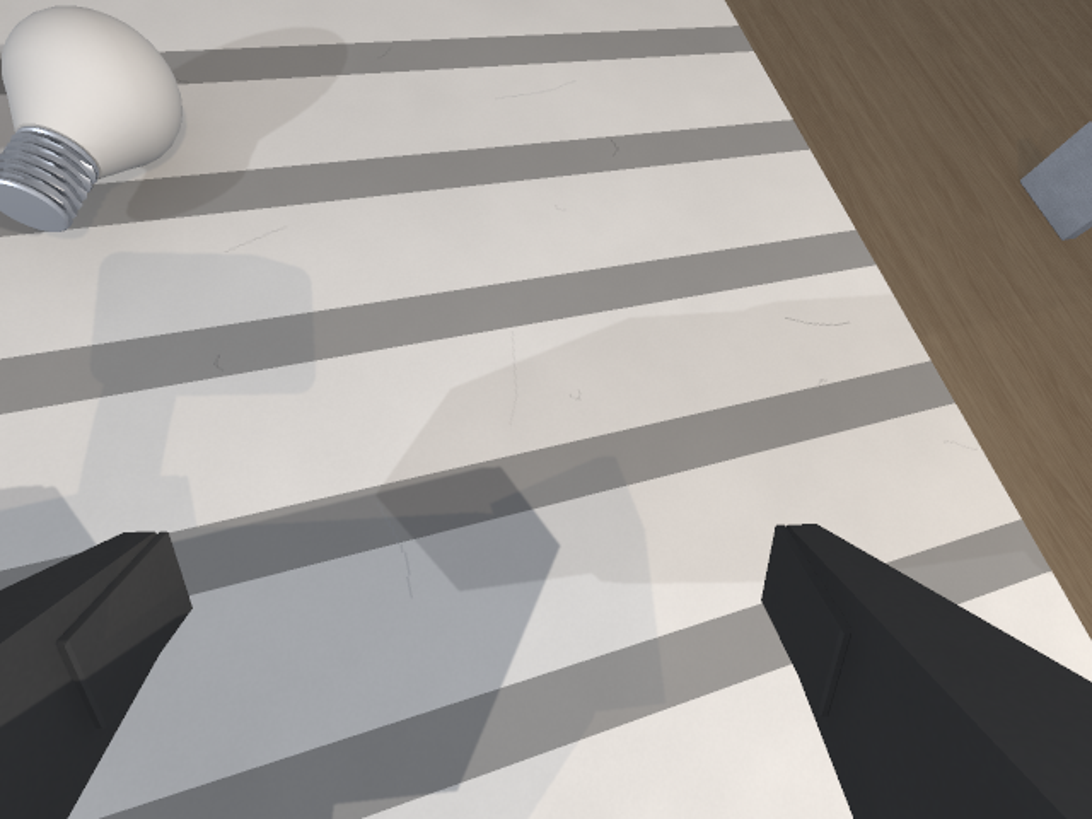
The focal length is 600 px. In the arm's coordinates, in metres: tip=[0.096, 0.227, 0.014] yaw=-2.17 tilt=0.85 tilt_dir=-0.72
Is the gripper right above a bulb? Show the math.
Bulb: at (79, 111)
Going straight down, the gripper lands at: (468, 592)
Error right in the image ≈ -0.094 m
Error up in the image ≈ 0.102 m
Image right, in the arm's axes = (cos(yaw), sin(yaw)) = (cos(-2.17), sin(-2.17)) = (-0.564, -0.826)
Image up, in the arm's axes = (-sin(yaw), cos(yaw)) = (0.826, -0.564)
Move = error right · image right + error up · image up = -0.094 · (-0.564, -0.826) + 0.102 · (0.826, -0.564) = (0.137, 0.020) m
New position = tip + move = (0.096, 0.227) + (0.137, 0.020) = (0.233, 0.247) m
Length of the move = √(0.137² + 0.020²) = 0.138 m
Lined up (within 0.02 m)? 0.138 ≥ 0.02, so no
